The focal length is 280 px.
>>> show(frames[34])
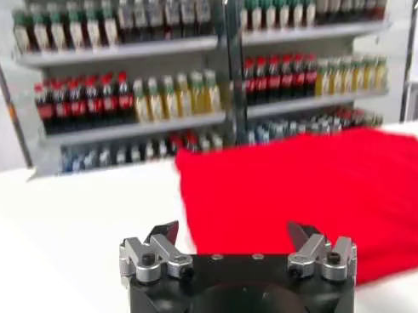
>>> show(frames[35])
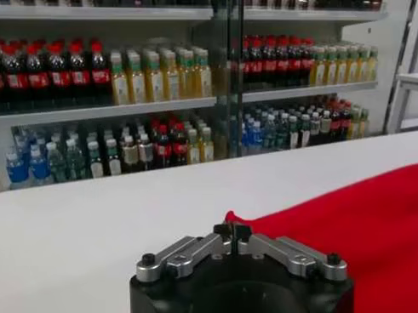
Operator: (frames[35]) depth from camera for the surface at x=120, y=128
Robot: Estimated at 53.5 inches.
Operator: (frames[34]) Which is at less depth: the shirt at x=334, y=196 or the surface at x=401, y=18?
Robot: Closer: the shirt at x=334, y=196
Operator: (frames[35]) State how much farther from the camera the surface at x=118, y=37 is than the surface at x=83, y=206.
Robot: About 38.9 inches further away.
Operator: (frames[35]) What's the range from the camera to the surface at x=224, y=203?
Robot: Roughly 14.9 inches.
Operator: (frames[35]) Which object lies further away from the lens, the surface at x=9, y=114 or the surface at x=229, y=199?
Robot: The surface at x=9, y=114 is more distant.
